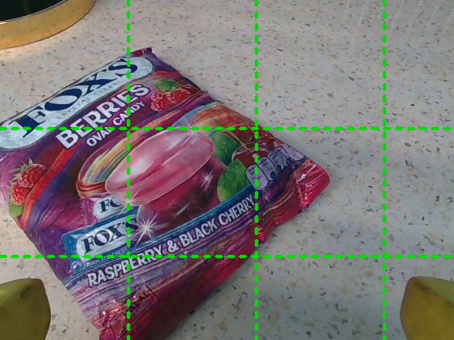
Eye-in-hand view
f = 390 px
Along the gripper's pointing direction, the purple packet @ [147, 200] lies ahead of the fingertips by seven centimetres.
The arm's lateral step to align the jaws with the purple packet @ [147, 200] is three centimetres left.
